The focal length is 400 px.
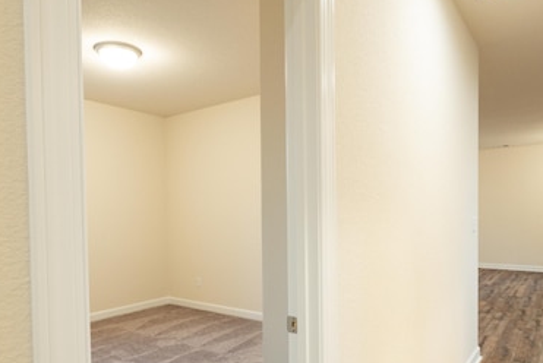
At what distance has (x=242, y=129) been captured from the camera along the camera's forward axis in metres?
4.73

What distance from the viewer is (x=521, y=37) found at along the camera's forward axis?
3.25m

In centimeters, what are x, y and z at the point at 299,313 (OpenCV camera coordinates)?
(9, 41, 119)

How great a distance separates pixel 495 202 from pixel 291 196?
853 cm

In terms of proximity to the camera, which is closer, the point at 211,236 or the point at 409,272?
the point at 409,272

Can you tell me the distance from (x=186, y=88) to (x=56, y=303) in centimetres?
394

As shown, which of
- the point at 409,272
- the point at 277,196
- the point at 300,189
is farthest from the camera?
the point at 277,196

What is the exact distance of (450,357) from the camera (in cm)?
248

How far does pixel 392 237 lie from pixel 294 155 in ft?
2.50

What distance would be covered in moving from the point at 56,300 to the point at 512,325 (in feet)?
16.0

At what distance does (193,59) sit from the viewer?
3497mm

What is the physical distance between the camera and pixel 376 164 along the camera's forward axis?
162 cm

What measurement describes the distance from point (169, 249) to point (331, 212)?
4.53 m

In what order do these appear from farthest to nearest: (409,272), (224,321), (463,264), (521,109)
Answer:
(521,109), (224,321), (463,264), (409,272)

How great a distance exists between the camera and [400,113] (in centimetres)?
188

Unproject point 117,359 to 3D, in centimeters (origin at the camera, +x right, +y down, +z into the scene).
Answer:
(-133, 155, 330)

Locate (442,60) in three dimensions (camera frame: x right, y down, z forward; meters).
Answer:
(1.05, -0.73, 2.53)

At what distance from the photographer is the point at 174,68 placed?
3.70 meters

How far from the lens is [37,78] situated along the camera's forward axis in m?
0.58

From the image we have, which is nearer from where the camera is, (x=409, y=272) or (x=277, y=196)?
(x=409, y=272)

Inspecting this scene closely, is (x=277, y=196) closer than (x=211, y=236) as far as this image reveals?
Yes

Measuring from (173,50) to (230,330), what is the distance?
279cm

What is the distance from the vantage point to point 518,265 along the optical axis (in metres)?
8.04
